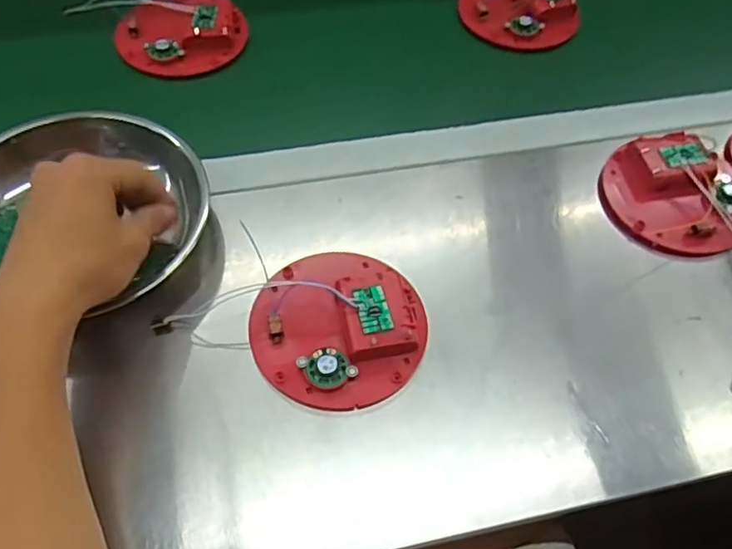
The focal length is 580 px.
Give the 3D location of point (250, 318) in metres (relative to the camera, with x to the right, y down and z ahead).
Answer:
(-0.081, 0.033, 0.410)

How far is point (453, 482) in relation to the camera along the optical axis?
1.180 ft

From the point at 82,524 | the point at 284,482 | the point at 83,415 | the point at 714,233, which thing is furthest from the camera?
the point at 714,233

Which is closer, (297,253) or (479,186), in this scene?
(297,253)

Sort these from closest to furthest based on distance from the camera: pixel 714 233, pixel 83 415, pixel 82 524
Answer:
pixel 82 524, pixel 83 415, pixel 714 233

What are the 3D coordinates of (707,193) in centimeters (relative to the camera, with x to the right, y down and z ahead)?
(27.9, -6.3, 48.9)

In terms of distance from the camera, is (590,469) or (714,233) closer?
(590,469)

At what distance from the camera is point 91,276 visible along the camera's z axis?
0.344 metres

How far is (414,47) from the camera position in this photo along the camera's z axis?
75.0 centimetres

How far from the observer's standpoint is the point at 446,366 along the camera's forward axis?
0.398 m

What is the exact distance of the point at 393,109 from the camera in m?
0.777

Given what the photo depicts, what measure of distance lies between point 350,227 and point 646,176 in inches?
9.82

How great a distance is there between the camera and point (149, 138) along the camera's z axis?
0.460 metres

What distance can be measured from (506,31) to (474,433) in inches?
17.15

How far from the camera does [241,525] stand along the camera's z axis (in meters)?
0.334

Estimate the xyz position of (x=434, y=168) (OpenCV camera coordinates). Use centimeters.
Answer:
(5.9, -8.8, 51.7)

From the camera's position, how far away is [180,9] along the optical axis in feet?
1.949

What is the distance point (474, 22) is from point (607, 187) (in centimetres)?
24.6

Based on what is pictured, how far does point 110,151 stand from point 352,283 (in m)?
0.212

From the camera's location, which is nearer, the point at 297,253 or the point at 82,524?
the point at 82,524

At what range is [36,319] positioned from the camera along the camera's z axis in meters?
0.314

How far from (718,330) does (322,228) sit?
0.487 m

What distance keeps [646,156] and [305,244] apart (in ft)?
0.959
